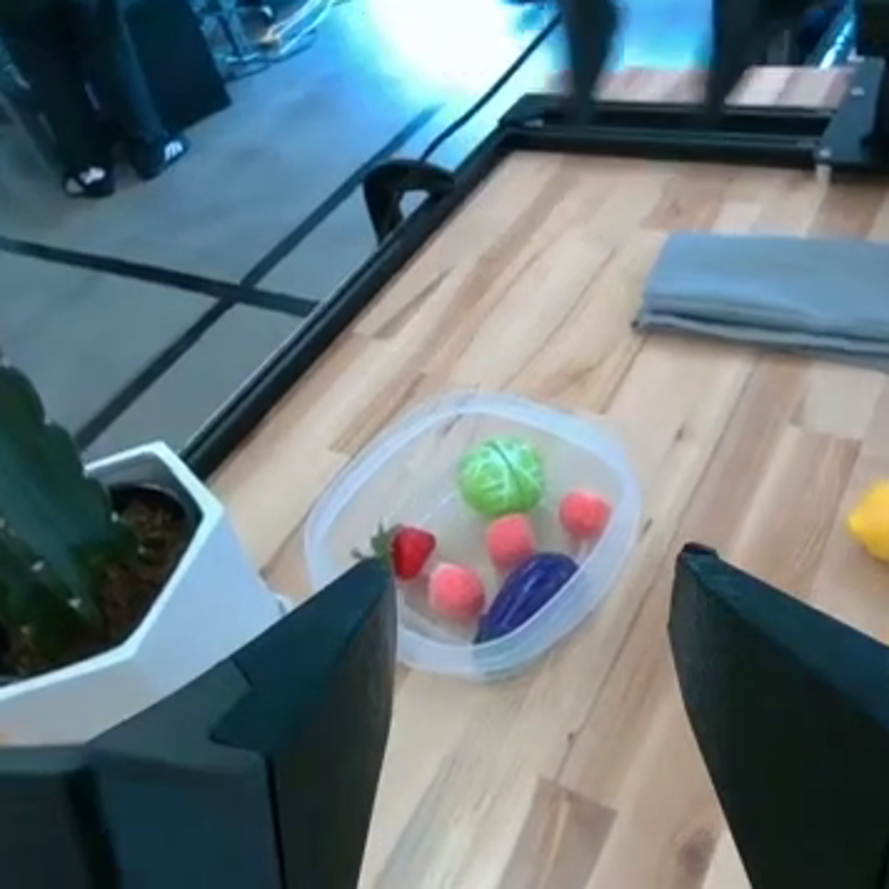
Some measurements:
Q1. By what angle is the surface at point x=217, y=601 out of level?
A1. 87°

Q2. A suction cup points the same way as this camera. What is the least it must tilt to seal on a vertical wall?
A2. 44°

